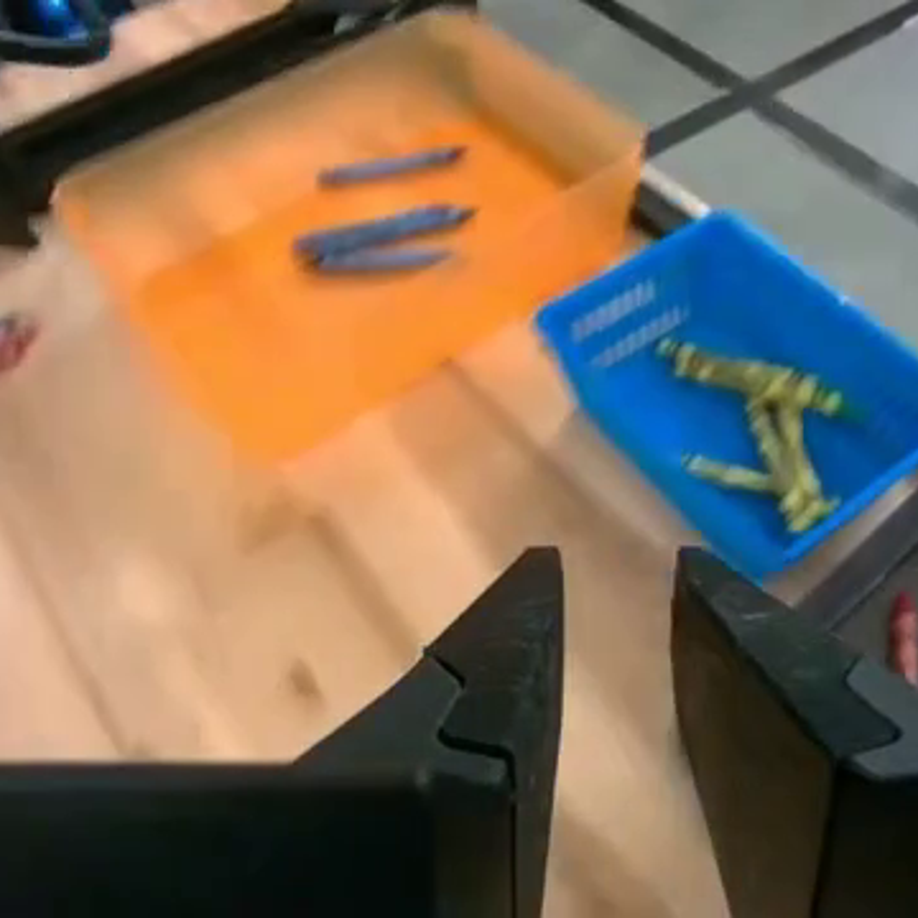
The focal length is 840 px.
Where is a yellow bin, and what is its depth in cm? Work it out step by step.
Location: (177, 225)
Endpoints: (142, 338), (572, 82)
Apparent size = √((572 − 142)² + (338 − 82)²) = 500 px
True size ≈ 27.0 cm
Depth = focal length × true size ÷ apparent size = 840 × 27.0 ÷ 500 = 45.4 cm
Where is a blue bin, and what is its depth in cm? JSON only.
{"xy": [715, 289], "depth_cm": 41.2}
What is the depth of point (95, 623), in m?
0.354
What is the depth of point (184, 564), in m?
0.368
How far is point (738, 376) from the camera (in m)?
0.387
